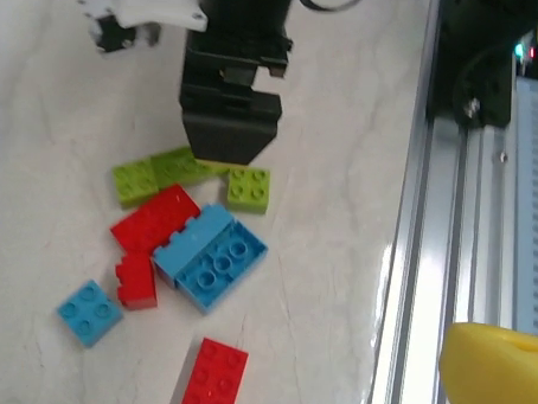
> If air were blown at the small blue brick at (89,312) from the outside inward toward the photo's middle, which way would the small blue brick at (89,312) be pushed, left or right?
right
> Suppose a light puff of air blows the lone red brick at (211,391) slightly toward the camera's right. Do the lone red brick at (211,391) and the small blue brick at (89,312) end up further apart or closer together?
further apart
